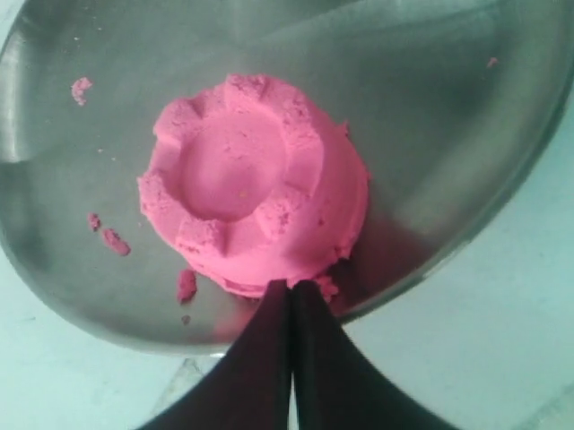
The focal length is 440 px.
Question: I want to know how far point (528, 367) is from the camera. I need it in centimeters. Tell me briefly.
Answer: Looking through the camera, point (528, 367) is about 11.8 centimeters away.

Question: How far back from the lens is point (505, 236) in centimeters? Tell me briefly.
Answer: Point (505, 236) lies at roughly 13.1 centimeters from the camera.

Question: Point (557, 302) — depth in centimeters? Tell me briefly.
Answer: Point (557, 302) is at a depth of 12.1 centimeters.

Question: What is the true 3D distance from point (528, 367) to point (540, 348) in centimeters? Answer in a sentence.
Answer: The direct distance between point (528, 367) and point (540, 348) works out to 0.6 centimeters.

Question: How far from the camera would you say point (540, 348) is in centimeters? Answer in a sentence.
Answer: From where the picture was taken, point (540, 348) is about 11.8 centimeters away.

Question: Estimate the distance from the camera to point (458, 332). I need it in centimeters. Tell me briefly.
Answer: The camera sees point (458, 332) at a depth of 12.7 centimeters.

Question: From the camera, how far is point (455, 412) in centimeters? Tell me briefly.
Answer: Point (455, 412) sits 12.0 centimeters from the camera.

Question: What is the distance between the camera and point (523, 348) in centimeters? Tell me briefly.
Answer: The z-distance from the camera to point (523, 348) is 12.0 centimeters.

